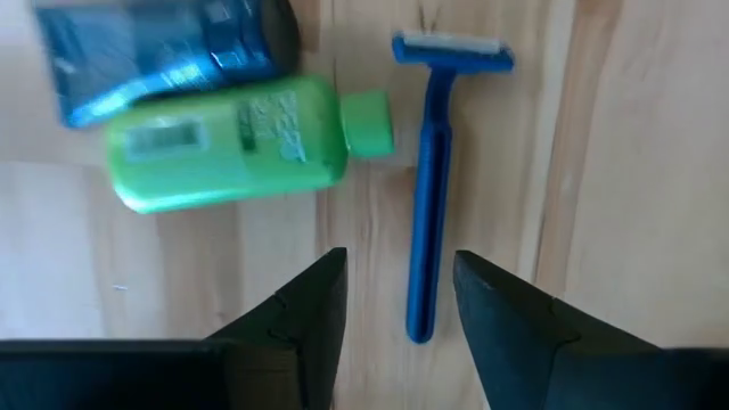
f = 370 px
Q1. On which side of the green mini bottle near <245, 141>, right or left as the camera sees it, should a brace go so it doesn't tip when the gripper pushes it sideways?
A1. Left.

Q2. To tow the green mini bottle near <245, 141> over to the blue razor near <427, 183>, which way should the robot drag it, right or left?
A2. Right.

Q3. From the camera's viewpoint, on which side of the blue razor near <427, 183> is the blue tube near <161, 51> located: left or right?
A3. Left.

